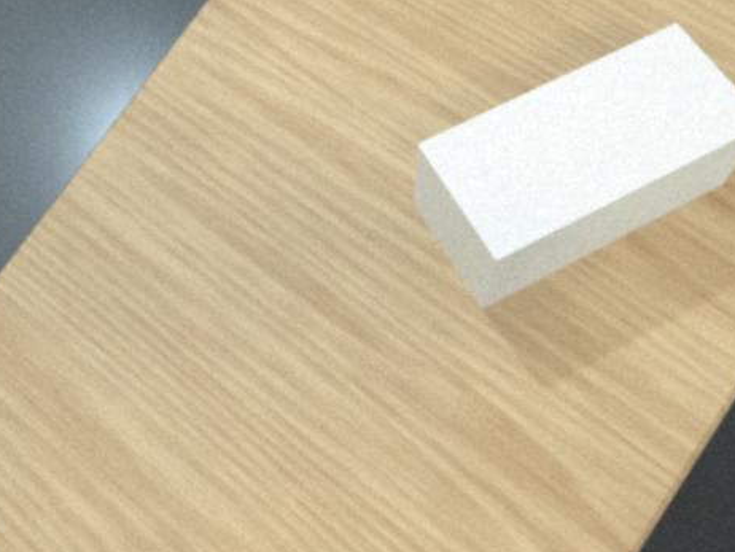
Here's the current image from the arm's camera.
Of the block at (581,163) and point (583,13), the lower depth value goes to the block at (581,163).
The scene depth at point (121,506) is 228 mm.
The straight-line distance between the block at (581,163) and point (447,361) is 66 mm.
The depth of point (447,361) is 244 mm.
Looking through the camera, point (72,536) is about 225 mm away.
The real-world distance between point (516,120) and point (72,536) is approximately 163 mm.
